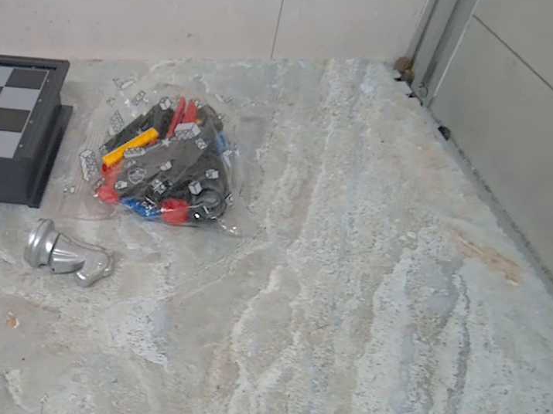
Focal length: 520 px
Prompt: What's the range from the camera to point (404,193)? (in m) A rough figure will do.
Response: 0.44 m

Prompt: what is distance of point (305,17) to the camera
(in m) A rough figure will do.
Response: 0.58 m

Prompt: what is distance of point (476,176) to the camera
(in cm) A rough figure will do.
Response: 56 cm

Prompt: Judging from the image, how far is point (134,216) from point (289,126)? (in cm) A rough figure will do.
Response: 17 cm

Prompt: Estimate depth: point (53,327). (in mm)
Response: 273 mm

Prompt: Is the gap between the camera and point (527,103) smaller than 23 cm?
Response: No

